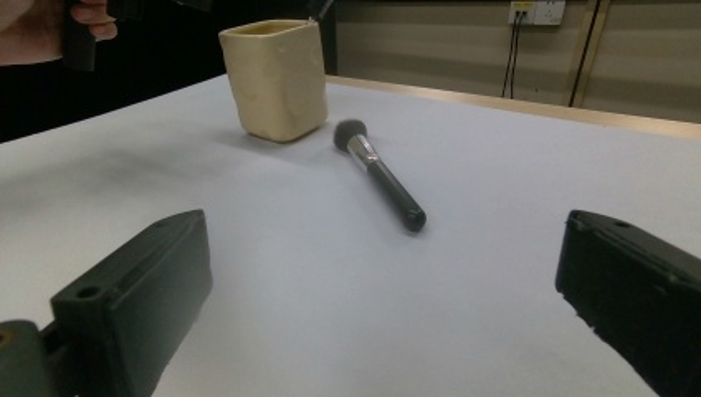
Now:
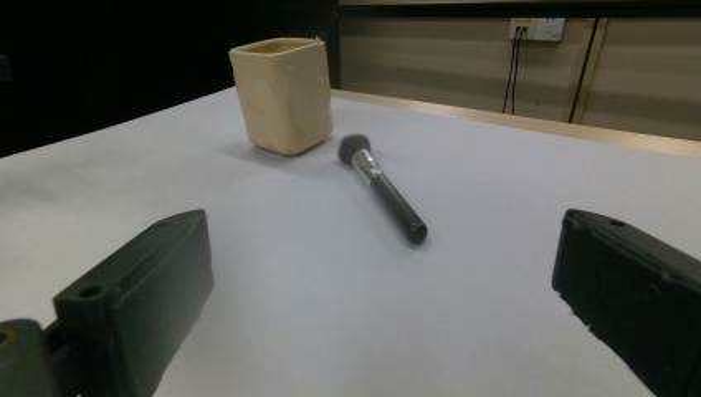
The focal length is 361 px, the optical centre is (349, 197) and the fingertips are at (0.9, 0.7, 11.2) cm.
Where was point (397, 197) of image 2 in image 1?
[395, 184]
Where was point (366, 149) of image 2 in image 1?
[362, 135]
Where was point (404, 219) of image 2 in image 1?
[402, 206]
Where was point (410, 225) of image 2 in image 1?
[408, 212]
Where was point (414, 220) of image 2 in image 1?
[412, 207]
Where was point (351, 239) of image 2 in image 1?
[347, 227]
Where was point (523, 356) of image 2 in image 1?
[526, 351]
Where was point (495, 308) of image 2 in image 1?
[497, 299]
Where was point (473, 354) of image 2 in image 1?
[474, 349]
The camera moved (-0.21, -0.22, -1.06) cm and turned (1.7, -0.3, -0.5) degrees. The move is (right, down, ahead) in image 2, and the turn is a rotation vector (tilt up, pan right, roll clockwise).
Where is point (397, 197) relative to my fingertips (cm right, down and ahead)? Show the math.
Match in image 1: (395, 184)
Lens distortion: small
With the camera's turn undone = (395, 184) rotated by (-1.7, 0.3, 0.5) degrees = (397, 195)
Disparity in y = 195 - 197 = -2 px, too small to triangulate
Depth ~ 28.2 cm
Right of the camera = (x - centre x) * depth / focal length = (397 - 349) * 28.2 / 361 = 3.7 cm
Down from the camera = (y - centre y) * depth / focal length = (197 - 197) * 28.2 / 361 = 0.0 cm
Offset = (right, down, depth) - fingertips = (3.7, 0.0, 28.2) - (0.9, 0.7, 11.2) = (2.8, -0.7, 17.0) cm
Would the fingertips close on that exact spot? no
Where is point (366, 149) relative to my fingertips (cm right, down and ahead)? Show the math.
Match in image 1: (362, 135)
Lens distortion: small
With the camera's turn undone = (362, 135) rotated by (-1.7, 0.3, 0.5) degrees = (364, 146)
Disparity in y = 146 - 149 = -3 px, too small to triangulate
Depth ~ 35.7 cm
Right of the camera = (x - centre x) * depth / focal length = (366 - 349) * 35.7 / 361 = 1.7 cm
Down from the camera = (y - centre y) * depth / focal length = (149 - 197) * 35.7 / 361 = -4.7 cm
Offset = (right, down, depth) - fingertips = (1.7, -4.7, 35.7) - (0.9, 0.7, 11.2) = (0.8, -5.4, 24.5) cm
Would the fingertips close on that exact spot? no
